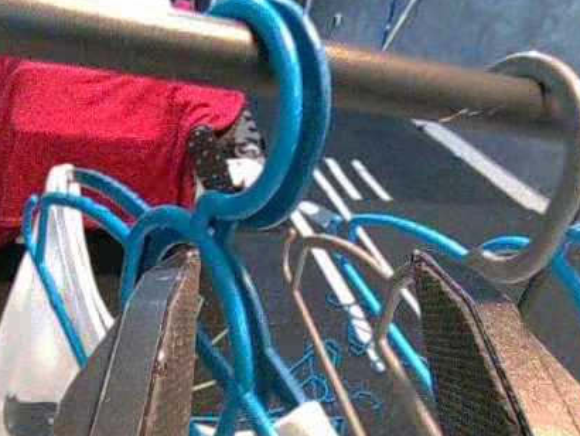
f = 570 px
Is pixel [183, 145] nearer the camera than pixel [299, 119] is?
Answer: No
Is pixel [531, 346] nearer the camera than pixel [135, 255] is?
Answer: Yes
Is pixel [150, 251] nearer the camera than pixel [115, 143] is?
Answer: Yes
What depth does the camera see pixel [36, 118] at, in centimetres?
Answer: 113.7cm
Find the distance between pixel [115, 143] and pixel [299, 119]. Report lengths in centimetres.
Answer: 113.6cm
